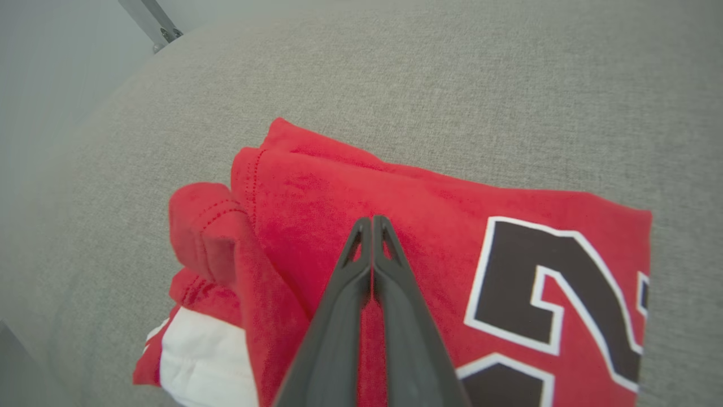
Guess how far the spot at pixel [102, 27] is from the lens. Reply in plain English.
Roughly 72.1 centimetres from the viewpoint.
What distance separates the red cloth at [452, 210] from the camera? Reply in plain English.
It's roughly 11.8 centimetres from the lens.
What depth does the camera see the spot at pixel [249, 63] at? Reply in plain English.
It's 30.3 centimetres away.
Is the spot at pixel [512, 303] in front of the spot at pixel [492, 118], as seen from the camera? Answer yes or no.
yes
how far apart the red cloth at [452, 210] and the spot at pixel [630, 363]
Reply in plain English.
~7.4 centimetres
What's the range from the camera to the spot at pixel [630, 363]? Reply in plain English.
Looks like 8.2 centimetres.
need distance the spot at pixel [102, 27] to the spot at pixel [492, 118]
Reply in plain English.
104.5 centimetres
